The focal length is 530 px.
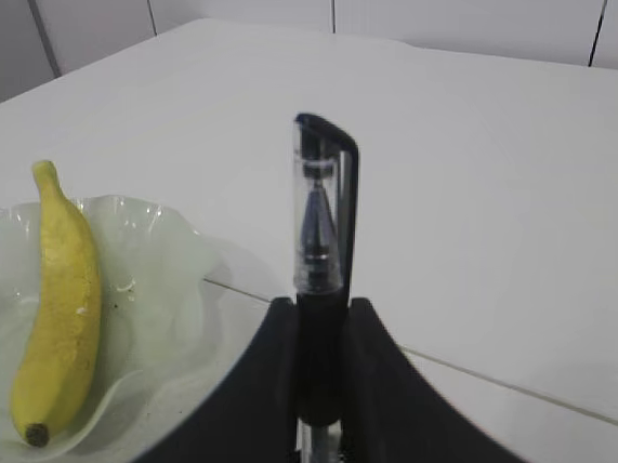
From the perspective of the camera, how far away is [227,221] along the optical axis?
1.561 ft

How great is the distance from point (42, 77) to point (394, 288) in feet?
4.305

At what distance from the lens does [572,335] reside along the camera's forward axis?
1.134ft

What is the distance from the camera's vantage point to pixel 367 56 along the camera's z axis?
0.802m

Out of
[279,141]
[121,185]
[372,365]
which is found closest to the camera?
[372,365]

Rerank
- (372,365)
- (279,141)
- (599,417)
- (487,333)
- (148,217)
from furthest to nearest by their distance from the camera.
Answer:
(279,141) > (148,217) > (487,333) > (599,417) > (372,365)

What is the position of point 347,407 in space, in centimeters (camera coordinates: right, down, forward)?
(0.7, 3.2, 10.0)

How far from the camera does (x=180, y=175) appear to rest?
1.796 ft

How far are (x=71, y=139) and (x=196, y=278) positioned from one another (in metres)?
0.388

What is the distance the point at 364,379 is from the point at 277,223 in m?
0.386

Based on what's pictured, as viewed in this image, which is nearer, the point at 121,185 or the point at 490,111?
the point at 121,185

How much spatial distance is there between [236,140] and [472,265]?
31.6 cm

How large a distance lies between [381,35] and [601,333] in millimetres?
656

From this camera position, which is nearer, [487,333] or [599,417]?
[599,417]

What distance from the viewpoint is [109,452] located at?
0.303 meters

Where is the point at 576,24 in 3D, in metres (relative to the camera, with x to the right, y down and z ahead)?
(0.367, -0.284, 0.711)

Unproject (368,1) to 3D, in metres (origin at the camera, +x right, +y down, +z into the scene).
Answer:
(0.097, -0.373, 0.845)

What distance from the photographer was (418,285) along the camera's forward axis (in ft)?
1.289

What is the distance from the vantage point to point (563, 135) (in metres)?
0.561

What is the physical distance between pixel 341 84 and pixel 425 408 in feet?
2.243

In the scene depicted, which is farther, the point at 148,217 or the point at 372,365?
the point at 148,217

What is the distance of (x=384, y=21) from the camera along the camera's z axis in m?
0.850

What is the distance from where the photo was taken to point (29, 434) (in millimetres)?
263
